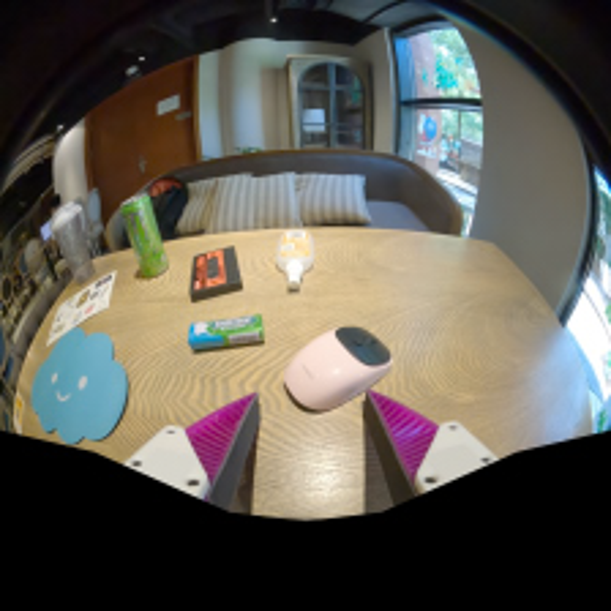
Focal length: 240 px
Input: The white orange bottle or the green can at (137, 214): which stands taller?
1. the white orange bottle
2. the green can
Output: 2.
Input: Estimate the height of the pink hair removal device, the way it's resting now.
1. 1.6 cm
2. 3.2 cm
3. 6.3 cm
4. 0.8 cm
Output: 2.
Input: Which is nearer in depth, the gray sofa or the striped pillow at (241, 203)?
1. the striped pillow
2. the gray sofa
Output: 1.
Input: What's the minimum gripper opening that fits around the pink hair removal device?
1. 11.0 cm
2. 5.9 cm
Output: 2.
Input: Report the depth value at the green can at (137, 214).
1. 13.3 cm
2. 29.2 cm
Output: 2.
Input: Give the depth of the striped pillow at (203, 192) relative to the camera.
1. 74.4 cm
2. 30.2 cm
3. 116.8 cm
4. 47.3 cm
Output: 3.
